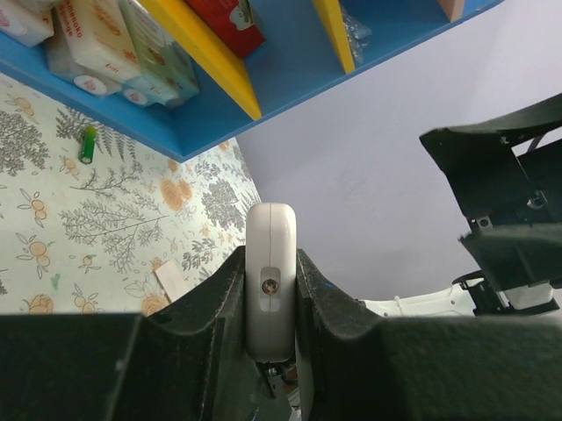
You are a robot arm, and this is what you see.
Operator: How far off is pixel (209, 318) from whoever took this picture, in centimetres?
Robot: Approximately 7.4 centimetres
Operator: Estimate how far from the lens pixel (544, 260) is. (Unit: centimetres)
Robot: Approximately 21.7 centimetres
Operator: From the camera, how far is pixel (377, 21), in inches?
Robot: Approximately 16.6 inches
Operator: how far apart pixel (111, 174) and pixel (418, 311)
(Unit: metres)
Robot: Approximately 0.481 metres
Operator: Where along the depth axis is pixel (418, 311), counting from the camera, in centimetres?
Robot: Approximately 54.2 centimetres
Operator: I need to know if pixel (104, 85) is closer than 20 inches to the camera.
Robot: Yes
